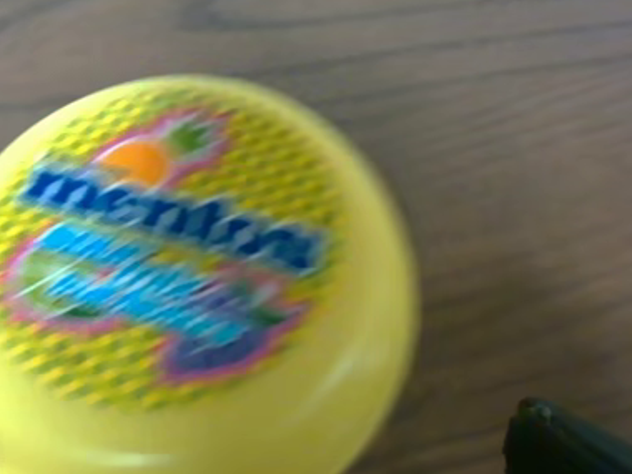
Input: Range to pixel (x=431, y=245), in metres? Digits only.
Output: 0.162
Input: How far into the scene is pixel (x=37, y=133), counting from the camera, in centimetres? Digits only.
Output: 6.0
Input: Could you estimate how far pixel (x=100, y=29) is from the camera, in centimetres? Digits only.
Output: 19.9
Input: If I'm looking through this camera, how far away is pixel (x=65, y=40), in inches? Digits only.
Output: 7.7
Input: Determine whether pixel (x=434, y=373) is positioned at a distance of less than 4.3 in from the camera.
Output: nope
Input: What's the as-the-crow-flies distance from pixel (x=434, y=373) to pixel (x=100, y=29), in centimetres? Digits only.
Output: 17.1
